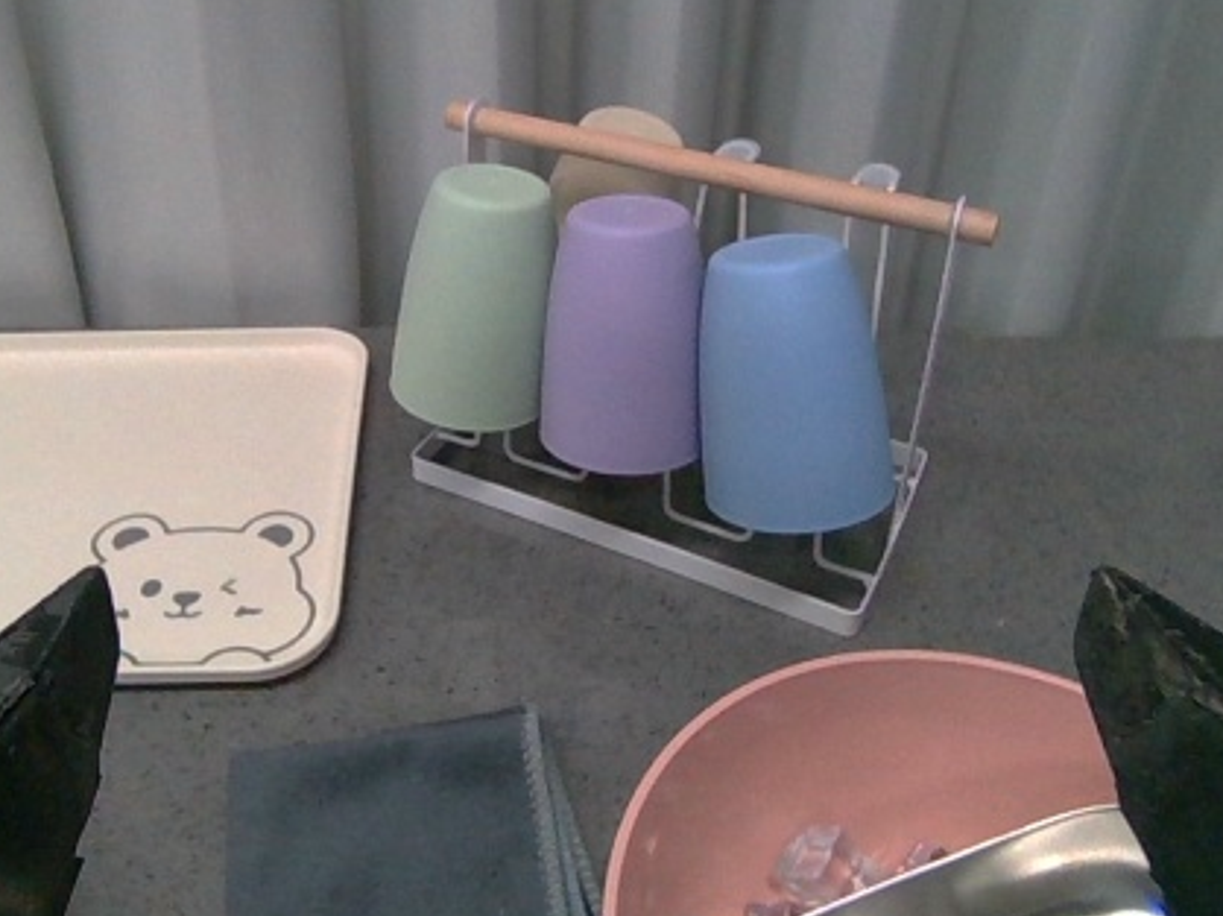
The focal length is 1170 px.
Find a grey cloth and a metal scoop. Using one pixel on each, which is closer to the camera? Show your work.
Grey cloth: pixel (402, 876), depth ≈ 39.7 cm
Metal scoop: pixel (917, 885), depth ≈ 32.5 cm
Compare the depths: 32.5 < 39.7
Answer: metal scoop
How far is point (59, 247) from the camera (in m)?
0.725
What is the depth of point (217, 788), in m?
0.439
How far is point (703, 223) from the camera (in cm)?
52.9
